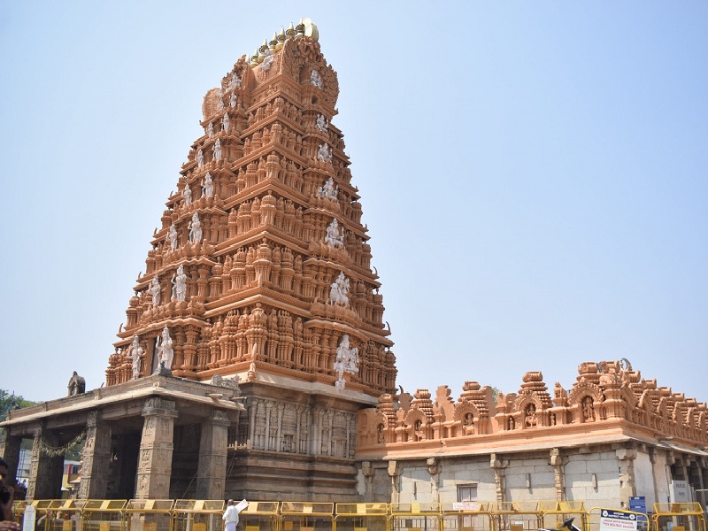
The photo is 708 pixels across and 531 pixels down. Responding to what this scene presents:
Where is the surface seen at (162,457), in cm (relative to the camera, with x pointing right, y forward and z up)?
(-578, 2041, -580)

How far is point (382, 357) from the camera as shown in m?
31.5

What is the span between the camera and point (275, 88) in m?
33.2

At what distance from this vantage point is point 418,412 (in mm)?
25547

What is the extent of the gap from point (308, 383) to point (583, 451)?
10.5m

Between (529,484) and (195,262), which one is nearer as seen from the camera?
(529,484)

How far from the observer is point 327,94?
35312 mm

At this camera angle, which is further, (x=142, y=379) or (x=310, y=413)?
(x=310, y=413)

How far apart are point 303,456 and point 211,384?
4.78 m

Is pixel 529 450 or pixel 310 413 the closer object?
pixel 529 450

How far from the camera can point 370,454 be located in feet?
87.6

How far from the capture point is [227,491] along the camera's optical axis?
78.9ft

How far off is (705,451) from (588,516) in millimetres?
10370

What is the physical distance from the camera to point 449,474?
24062 mm

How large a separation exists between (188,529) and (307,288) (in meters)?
12.0

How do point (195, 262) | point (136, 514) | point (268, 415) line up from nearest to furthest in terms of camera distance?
point (136, 514) → point (268, 415) → point (195, 262)

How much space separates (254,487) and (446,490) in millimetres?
6761

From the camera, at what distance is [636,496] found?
1914cm

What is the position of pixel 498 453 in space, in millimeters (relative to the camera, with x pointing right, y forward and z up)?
(4797, 22438, -6235)

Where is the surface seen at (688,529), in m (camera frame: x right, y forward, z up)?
(9.13, 18.45, -7.20)

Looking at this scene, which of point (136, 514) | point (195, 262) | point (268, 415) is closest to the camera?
point (136, 514)

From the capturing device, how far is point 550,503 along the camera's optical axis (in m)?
20.0

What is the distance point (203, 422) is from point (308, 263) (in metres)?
9.09
